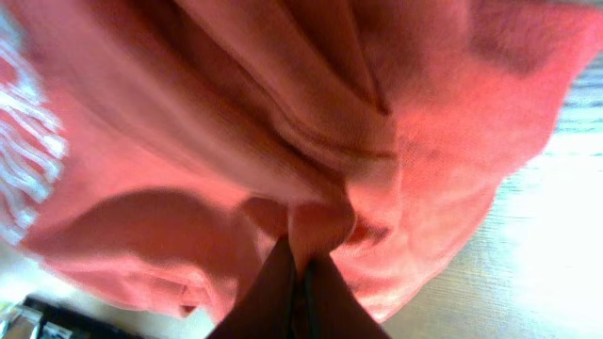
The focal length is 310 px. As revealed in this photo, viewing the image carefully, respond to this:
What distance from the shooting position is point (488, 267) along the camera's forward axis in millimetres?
148

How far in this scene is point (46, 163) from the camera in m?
0.133

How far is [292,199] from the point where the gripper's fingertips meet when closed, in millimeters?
25

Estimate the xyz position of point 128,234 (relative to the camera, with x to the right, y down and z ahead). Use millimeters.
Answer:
(-74, 29, 133)

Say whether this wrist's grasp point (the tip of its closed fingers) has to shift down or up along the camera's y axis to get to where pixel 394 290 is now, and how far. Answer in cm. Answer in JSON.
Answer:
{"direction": "down", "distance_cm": 2.0}

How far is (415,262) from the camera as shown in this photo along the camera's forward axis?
12.8 centimetres

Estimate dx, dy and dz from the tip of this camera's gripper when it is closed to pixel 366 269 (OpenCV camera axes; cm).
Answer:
(2.8, 0.7, 3.2)

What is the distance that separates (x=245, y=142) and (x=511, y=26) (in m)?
0.079

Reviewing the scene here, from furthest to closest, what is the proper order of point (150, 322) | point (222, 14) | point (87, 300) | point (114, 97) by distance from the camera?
point (87, 300) → point (150, 322) → point (114, 97) → point (222, 14)

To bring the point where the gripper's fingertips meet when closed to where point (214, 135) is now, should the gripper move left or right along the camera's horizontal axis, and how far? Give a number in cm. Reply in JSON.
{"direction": "left", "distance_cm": 2.7}

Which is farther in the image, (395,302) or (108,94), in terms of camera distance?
(395,302)

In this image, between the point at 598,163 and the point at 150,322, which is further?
the point at 150,322

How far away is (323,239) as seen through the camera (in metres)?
0.088

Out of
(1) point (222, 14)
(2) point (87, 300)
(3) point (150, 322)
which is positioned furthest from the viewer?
(2) point (87, 300)

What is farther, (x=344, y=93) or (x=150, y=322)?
(x=150, y=322)

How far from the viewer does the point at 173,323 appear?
35.3cm

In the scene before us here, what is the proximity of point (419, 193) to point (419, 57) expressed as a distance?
0.046 meters

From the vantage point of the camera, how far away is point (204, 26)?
87 millimetres

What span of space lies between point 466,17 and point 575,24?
26 mm

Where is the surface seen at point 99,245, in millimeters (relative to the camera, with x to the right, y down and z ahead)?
(-90, 35, 137)

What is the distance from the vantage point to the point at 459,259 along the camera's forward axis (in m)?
0.152

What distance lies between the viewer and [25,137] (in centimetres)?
12.8

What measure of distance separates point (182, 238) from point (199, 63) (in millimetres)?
73

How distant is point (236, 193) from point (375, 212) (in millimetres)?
52

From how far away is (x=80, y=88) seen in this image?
0.354 feet

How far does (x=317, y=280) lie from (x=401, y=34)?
2.66 inches

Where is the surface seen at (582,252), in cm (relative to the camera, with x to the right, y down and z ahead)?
(11.9, 3.5, 12.7)
